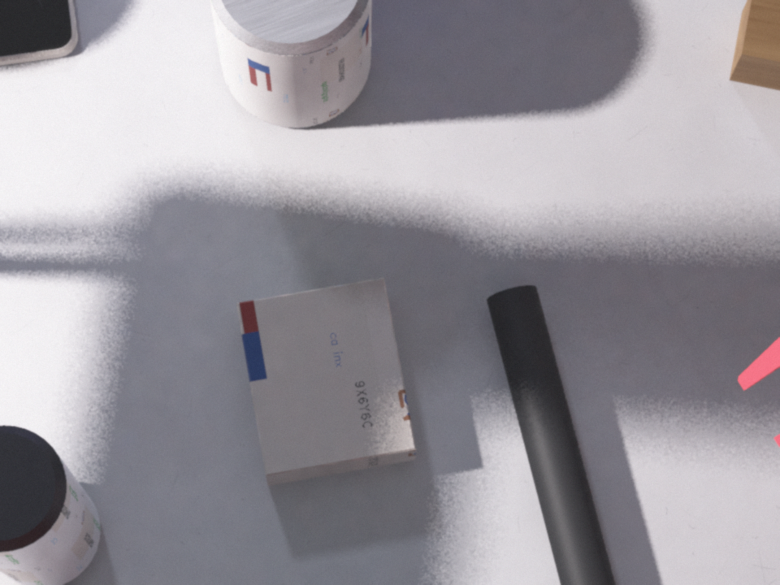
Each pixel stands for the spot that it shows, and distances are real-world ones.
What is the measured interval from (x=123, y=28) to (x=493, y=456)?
283 millimetres

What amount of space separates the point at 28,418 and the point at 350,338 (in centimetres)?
16.0

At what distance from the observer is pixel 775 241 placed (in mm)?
1093

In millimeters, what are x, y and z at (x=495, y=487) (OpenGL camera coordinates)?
(50, -93, -1061)

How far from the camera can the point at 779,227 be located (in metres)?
1.09

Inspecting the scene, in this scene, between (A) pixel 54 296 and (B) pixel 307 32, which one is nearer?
(B) pixel 307 32

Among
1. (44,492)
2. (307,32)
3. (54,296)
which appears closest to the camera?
(44,492)

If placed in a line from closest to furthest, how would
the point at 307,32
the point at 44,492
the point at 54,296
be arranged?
the point at 44,492 < the point at 307,32 < the point at 54,296

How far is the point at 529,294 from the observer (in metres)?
1.06

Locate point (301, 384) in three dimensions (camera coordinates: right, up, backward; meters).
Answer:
(-0.041, -0.043, -1.043)

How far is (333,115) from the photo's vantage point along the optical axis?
109.7cm

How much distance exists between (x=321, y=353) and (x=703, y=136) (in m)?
0.22

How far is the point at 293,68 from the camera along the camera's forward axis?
3.340 feet

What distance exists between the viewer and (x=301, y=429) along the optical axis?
103.8 cm

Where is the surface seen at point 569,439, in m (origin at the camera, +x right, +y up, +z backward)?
(0.084, -0.068, -1.044)

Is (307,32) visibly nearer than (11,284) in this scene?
Yes

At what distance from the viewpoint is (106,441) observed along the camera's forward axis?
3.491 feet

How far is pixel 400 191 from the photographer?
1097 mm

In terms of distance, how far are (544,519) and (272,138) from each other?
0.23 metres

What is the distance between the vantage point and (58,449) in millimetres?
1063

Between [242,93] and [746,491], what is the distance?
0.31 m

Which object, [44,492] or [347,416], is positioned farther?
[347,416]

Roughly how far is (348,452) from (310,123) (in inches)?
6.65
